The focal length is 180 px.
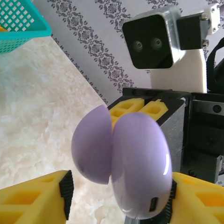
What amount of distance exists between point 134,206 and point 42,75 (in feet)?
1.53

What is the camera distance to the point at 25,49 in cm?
48.2

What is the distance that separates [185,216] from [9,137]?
1.080ft

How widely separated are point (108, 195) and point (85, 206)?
78mm

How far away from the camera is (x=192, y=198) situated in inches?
2.53

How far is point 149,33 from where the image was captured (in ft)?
0.44

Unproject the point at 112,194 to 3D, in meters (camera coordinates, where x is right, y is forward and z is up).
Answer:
(0.001, 0.442, -0.198)

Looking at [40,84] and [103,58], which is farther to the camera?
[103,58]

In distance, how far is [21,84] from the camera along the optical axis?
0.41m

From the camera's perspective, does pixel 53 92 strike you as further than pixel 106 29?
No

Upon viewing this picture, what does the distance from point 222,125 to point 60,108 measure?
393 millimetres

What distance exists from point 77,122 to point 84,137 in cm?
41.2

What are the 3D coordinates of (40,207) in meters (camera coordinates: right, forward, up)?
(-0.023, 0.060, -0.031)

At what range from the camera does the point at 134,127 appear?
0.08 meters

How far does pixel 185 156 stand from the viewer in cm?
14.7

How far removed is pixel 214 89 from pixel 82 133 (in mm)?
163

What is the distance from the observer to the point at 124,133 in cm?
7.8

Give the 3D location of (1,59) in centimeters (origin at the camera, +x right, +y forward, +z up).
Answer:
(-24.0, 40.2, 11.4)

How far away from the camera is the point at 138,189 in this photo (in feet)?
0.24

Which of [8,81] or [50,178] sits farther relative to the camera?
[8,81]

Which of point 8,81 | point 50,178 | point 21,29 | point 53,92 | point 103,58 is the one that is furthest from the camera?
point 103,58

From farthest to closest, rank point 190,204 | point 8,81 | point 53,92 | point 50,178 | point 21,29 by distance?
point 53,92 → point 21,29 → point 8,81 → point 50,178 → point 190,204

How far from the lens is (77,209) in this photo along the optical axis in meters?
0.35
